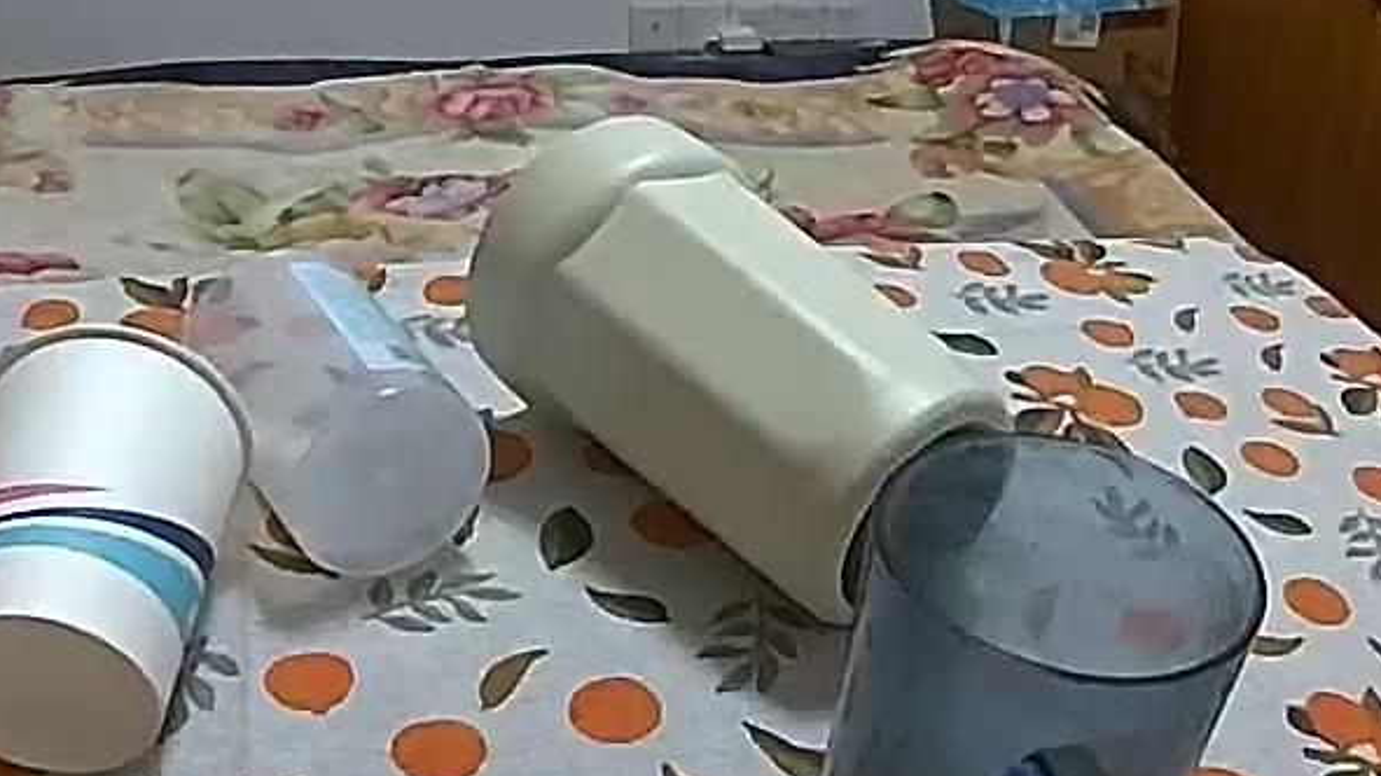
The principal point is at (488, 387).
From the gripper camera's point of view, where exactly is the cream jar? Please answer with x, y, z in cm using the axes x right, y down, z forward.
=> (5.6, -0.3, 33.2)
